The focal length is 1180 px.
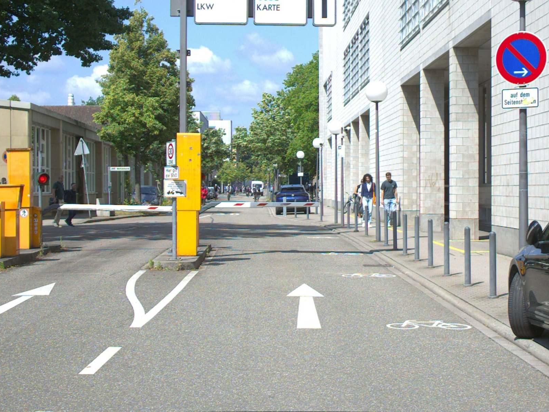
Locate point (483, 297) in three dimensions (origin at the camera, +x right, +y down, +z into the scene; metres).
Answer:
(2.69, 1.17, 15.11)

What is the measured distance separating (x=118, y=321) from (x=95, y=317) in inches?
15.2

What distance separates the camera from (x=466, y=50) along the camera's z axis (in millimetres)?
28931

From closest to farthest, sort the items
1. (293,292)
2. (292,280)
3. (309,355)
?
(309,355)
(293,292)
(292,280)

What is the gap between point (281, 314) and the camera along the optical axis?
1341 centimetres

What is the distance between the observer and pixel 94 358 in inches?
398

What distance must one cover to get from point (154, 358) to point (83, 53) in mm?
26691

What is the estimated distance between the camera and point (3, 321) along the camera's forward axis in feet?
41.4

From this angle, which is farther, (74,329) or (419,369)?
(74,329)

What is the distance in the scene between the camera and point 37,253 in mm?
22877

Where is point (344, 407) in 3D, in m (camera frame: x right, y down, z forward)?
(0.48, 1.36, 8.01)

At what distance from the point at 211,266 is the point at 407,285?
14.3 feet

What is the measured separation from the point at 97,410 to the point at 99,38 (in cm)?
2873

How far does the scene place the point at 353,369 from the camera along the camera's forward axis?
31.6ft

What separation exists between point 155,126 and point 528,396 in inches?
2343

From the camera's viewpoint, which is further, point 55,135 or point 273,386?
point 55,135

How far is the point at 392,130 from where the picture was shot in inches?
1794

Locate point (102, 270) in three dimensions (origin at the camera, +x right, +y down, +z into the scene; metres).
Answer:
(-2.85, 1.06, 19.42)

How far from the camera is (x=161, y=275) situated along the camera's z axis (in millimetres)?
18625

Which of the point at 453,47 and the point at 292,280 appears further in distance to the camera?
the point at 453,47

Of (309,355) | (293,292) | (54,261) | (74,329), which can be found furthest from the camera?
(54,261)

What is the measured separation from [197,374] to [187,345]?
1556mm

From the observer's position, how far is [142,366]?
9.74m
